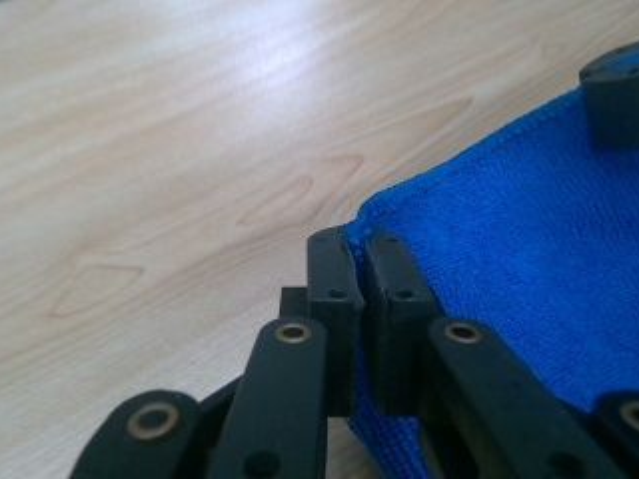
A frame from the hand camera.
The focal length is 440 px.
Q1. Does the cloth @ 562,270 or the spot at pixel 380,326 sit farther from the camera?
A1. The cloth @ 562,270.

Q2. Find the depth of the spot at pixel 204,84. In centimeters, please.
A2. ~20.2 cm.

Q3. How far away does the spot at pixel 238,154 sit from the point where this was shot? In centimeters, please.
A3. ~18.2 cm.

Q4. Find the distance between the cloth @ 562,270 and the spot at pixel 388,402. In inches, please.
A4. ~3.4 in.

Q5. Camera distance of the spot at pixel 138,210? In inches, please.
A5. ~6.4 in.

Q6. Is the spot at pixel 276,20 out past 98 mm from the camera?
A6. Yes.

